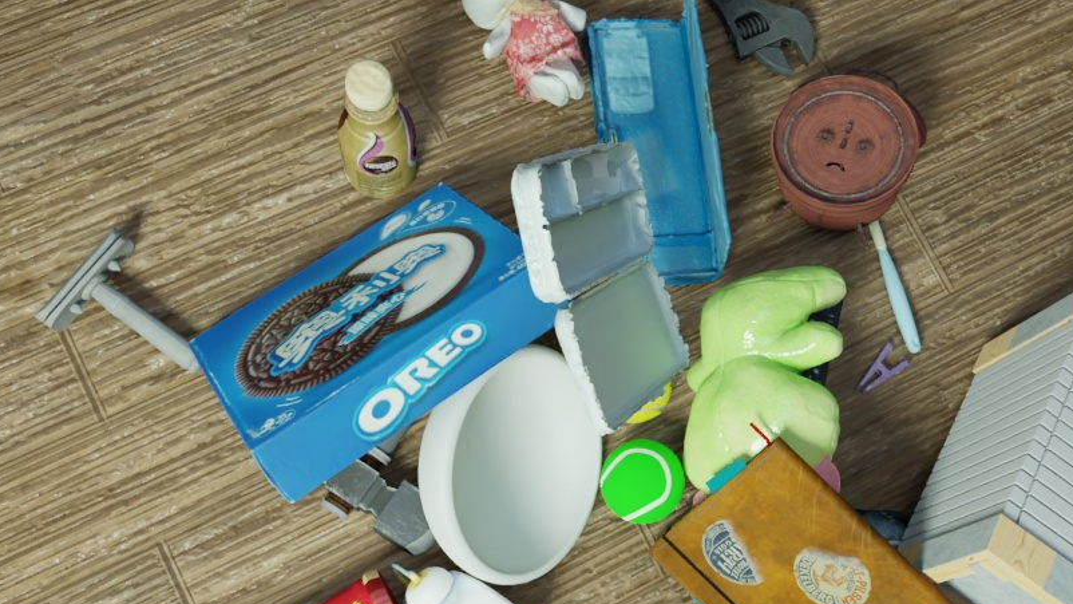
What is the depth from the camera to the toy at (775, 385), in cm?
94.2
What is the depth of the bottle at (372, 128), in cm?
92.7
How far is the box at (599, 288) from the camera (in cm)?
87.0
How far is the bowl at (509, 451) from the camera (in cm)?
91.4
